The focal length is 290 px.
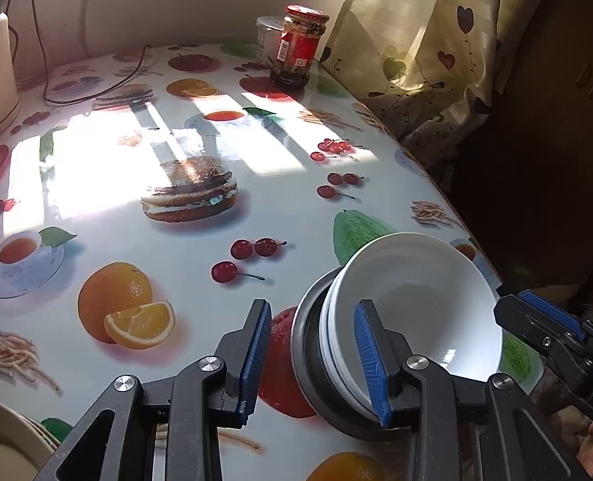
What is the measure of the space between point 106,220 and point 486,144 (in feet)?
3.48

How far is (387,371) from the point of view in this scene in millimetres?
74

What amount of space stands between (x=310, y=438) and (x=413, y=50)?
24.46 inches

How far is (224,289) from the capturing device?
21.6 cm

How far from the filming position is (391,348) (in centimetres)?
8.5

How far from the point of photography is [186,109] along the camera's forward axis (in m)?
0.33

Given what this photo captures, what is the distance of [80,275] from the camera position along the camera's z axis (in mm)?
186

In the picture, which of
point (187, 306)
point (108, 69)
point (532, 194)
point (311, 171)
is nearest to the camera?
point (187, 306)

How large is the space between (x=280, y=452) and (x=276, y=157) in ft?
0.94

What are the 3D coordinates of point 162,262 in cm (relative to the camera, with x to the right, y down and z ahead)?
(-10.7, 1.8, 21.4)

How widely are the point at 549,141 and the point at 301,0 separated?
830 mm

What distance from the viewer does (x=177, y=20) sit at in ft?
1.40

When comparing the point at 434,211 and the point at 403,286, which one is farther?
the point at 434,211

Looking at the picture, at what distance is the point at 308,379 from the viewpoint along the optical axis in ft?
0.51

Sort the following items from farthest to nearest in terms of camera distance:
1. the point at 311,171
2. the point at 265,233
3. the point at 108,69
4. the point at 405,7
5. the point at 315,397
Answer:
the point at 405,7
the point at 108,69
the point at 311,171
the point at 265,233
the point at 315,397

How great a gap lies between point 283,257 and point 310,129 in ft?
0.67

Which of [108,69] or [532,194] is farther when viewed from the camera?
[532,194]

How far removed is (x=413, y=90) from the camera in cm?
53.0

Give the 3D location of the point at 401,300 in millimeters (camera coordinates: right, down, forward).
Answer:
(61, 35, 161)

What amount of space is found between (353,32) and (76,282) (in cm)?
63.6

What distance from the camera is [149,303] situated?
0.632 feet

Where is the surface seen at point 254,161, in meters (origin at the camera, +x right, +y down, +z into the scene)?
(-0.046, -0.086, 0.304)

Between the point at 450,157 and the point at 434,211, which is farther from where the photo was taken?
the point at 450,157
